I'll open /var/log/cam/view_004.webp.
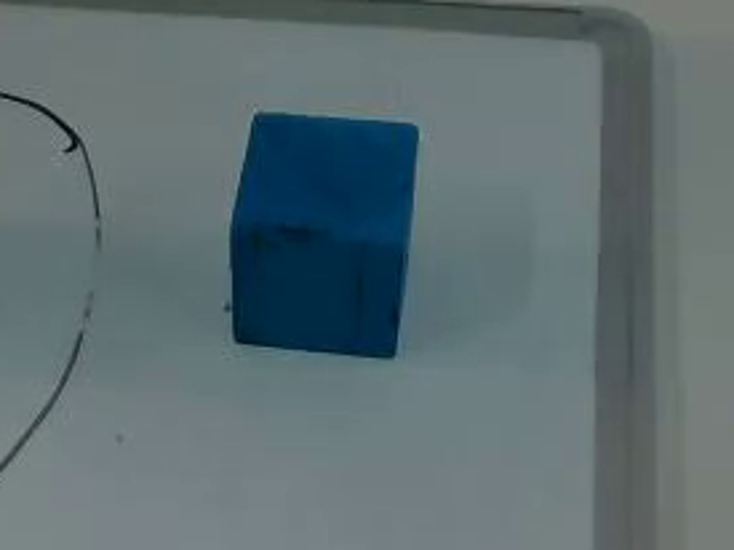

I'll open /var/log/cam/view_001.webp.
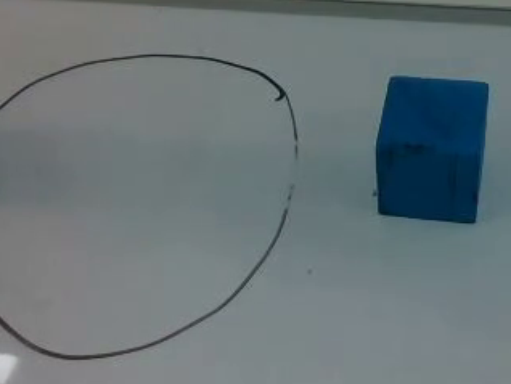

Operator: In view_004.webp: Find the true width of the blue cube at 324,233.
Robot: 1.9 inches.
